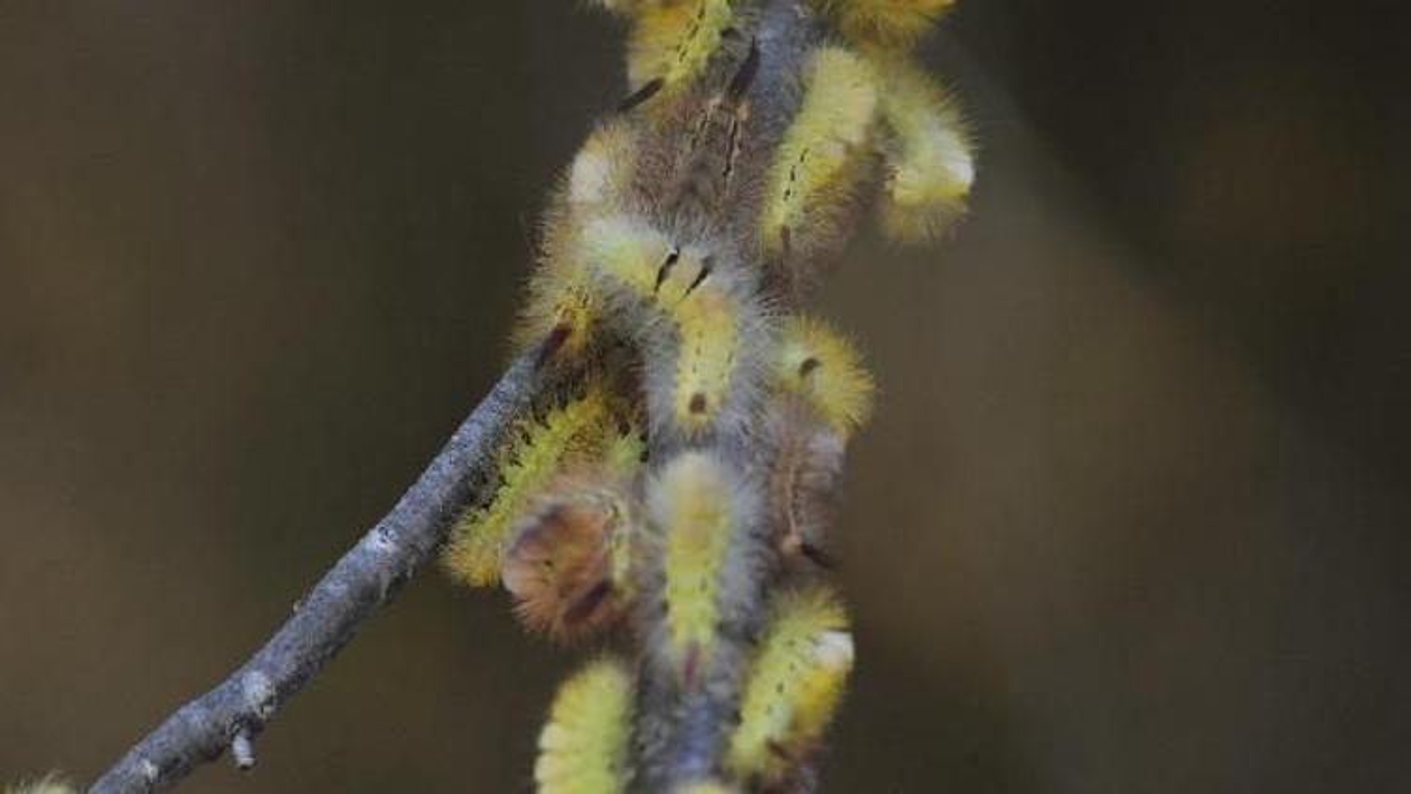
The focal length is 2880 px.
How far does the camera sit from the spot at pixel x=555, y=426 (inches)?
Looks like 17.9 in.
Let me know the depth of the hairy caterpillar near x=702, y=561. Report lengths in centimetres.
Approximately 37.2 cm.
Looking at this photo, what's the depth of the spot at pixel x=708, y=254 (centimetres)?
Its depth is about 43.1 cm.
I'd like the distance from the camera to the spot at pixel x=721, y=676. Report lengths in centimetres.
I'd say 36.4 cm.
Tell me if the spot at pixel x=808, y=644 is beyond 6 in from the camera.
yes
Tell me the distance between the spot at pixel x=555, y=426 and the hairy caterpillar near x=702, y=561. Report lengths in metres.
It comes to 0.088 m.
